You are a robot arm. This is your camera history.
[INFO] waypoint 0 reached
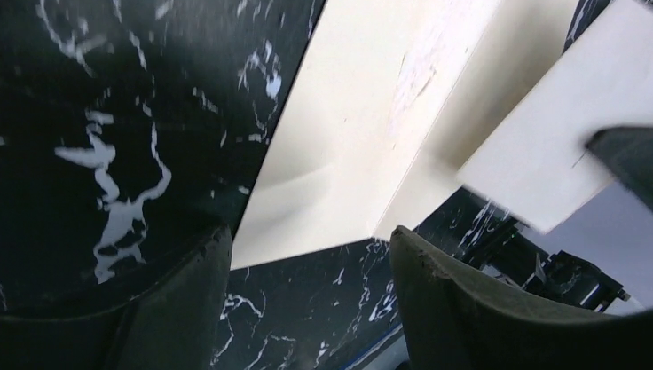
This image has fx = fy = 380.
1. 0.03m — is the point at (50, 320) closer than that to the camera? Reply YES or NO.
NO
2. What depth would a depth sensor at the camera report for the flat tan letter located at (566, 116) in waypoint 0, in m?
0.190m
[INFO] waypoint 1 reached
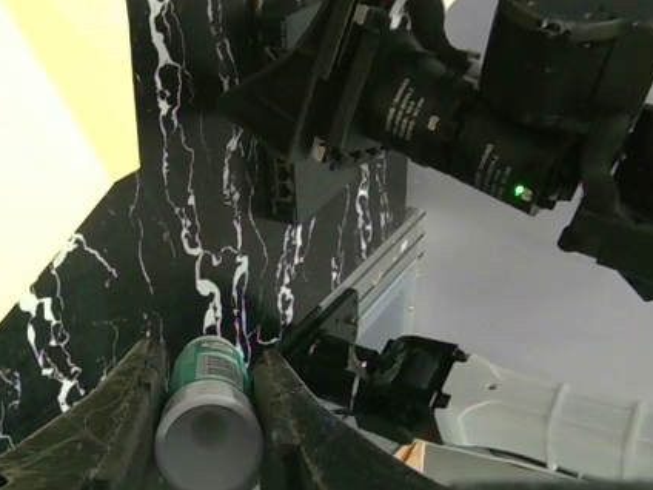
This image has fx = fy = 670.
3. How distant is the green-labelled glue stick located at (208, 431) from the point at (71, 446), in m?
0.038m
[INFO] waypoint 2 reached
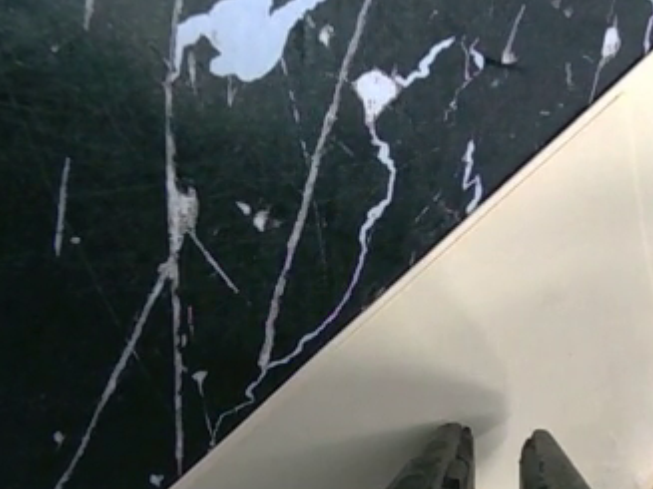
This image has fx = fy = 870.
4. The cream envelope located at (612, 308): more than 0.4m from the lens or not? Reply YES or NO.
NO
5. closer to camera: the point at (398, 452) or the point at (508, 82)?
The point at (508, 82)
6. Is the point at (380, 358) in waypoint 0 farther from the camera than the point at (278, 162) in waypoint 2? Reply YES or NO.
YES
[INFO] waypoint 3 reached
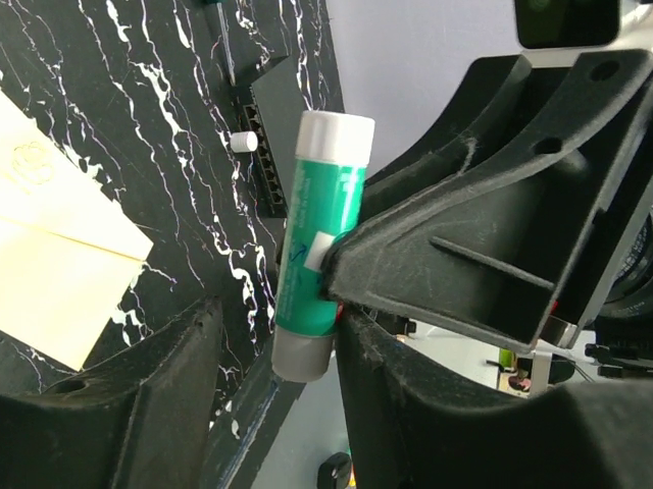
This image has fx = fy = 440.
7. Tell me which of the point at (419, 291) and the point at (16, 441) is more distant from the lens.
The point at (419, 291)
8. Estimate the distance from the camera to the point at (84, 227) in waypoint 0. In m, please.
0.108m
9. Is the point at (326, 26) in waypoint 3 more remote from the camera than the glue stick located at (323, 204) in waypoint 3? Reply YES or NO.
YES
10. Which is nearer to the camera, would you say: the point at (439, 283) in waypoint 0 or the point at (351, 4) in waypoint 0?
The point at (439, 283) in waypoint 0
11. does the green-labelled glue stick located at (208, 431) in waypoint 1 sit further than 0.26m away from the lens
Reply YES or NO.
NO
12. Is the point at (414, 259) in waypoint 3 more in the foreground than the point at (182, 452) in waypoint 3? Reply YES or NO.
NO
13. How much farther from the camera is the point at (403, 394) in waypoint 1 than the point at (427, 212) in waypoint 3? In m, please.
0.448m
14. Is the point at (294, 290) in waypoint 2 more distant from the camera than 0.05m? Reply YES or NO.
YES
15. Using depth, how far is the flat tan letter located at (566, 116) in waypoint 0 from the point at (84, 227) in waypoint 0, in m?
0.210m
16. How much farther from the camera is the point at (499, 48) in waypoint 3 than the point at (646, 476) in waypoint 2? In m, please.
0.457m
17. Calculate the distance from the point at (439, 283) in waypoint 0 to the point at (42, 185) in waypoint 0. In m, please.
0.100m
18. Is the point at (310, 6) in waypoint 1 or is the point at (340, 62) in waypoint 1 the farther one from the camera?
The point at (310, 6) in waypoint 1
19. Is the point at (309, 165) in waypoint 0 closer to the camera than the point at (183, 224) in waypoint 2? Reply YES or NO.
NO
